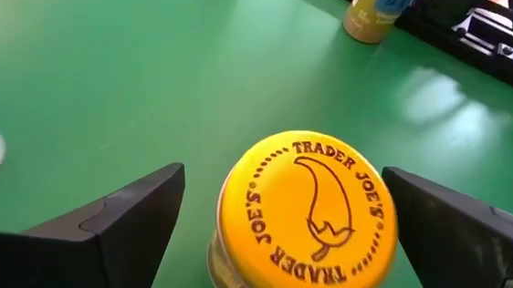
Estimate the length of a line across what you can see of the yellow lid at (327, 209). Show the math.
Actual size ≈ 4.8 cm
Edges: (216, 209), (395, 209)
Apparent size = 395 - 216 = 179 px
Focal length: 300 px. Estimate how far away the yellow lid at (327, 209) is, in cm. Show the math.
Distance = focal length · actual size / apparent size = 300 · 4.8 / 179 = 8.0 cm
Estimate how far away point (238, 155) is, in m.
0.199
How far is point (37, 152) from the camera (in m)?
0.176
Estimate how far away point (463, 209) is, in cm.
7.0
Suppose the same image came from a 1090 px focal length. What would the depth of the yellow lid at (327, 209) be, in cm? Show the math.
Distance = focal length · actual size / apparent size = 1090 · 4.8 / 179 = 29.2 cm
